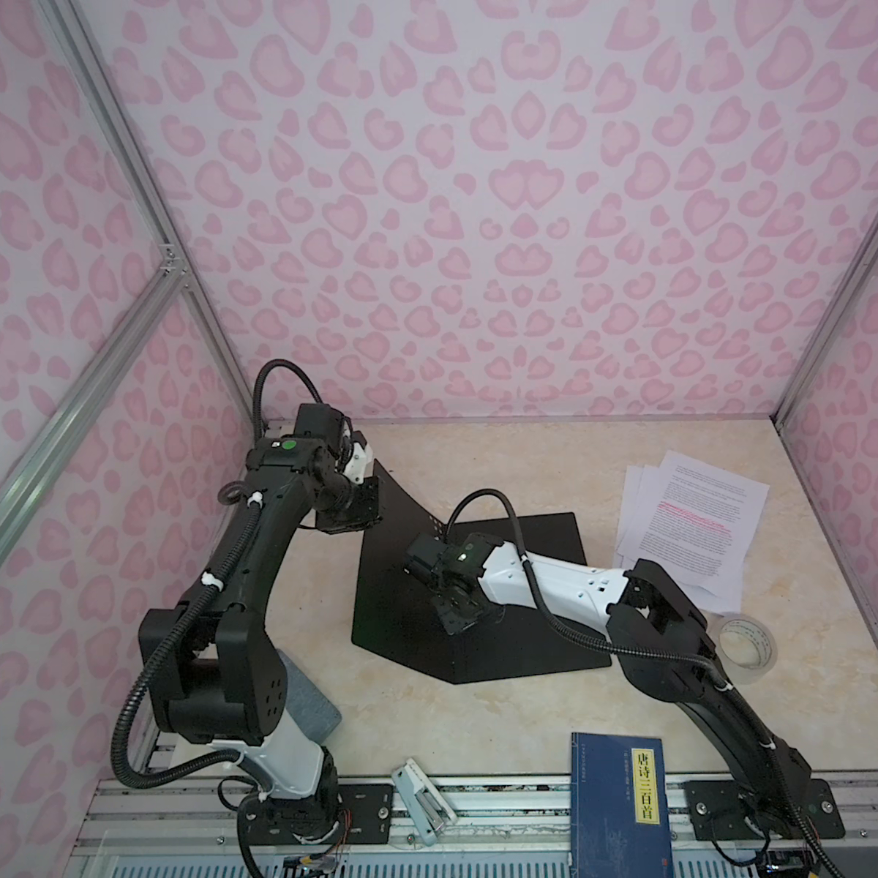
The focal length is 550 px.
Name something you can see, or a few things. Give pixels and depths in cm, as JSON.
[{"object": "white bracket on rail", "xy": [432, 814], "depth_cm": 73.3}, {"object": "blue book", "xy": [620, 824], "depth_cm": 72.9}, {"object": "top printed paper sheet", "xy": [705, 519], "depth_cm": 106.7}, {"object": "grey sponge block", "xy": [314, 713], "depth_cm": 80.7}, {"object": "clear tape roll", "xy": [746, 648], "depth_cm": 90.3}]
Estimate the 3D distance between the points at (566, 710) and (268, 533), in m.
0.552
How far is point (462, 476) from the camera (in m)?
1.136
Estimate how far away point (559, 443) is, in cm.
119.6
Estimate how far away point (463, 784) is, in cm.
78.2
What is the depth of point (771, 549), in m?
1.025
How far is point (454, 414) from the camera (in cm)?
125.1
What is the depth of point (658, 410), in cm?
125.5
